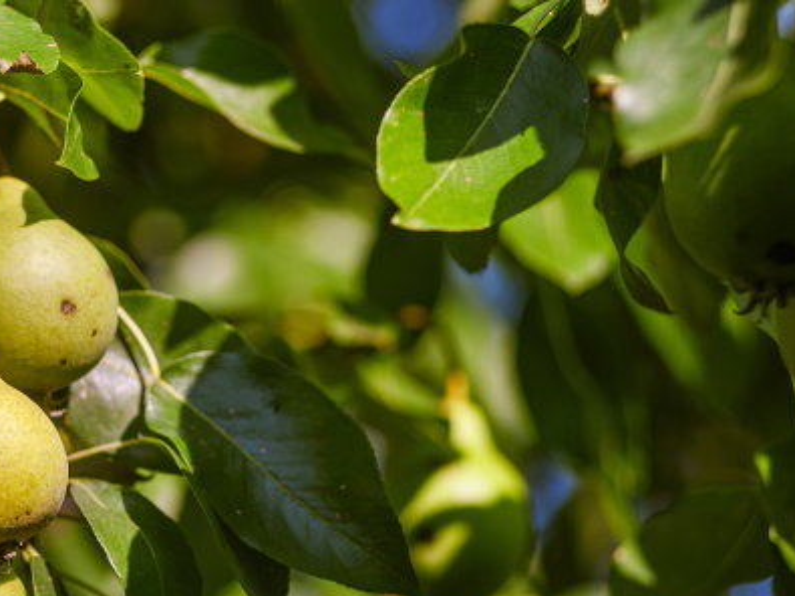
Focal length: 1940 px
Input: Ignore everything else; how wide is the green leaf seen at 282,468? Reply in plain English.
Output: Edge to edge, the green leaf seen at 282,468 spans 2 inches.
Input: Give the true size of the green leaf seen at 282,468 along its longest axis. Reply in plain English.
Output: The estimate for the length of the green leaf seen at 282,468 is 4 inches.
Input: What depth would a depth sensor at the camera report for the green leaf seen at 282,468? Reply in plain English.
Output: The depth at the green leaf seen at 282,468 is 24 inches.
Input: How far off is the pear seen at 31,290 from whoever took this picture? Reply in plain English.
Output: The camera sees the pear seen at 31,290 at a depth of 22 inches.
